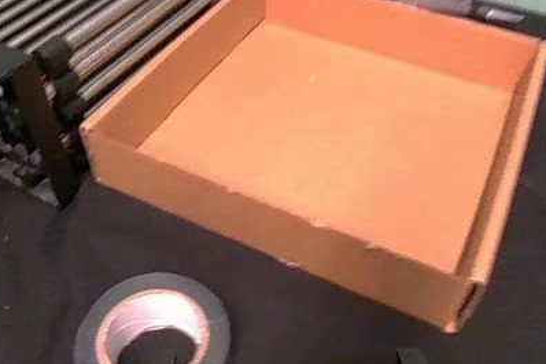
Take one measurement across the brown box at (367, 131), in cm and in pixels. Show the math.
Actual size ≈ 20.1 cm
Opposite edges: (169, 46), (512, 193)
Apparent size = √((512 - 169)² + (193 - 46)²) = 373 px
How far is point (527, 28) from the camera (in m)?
0.415
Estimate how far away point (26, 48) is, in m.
0.369
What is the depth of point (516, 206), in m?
0.291
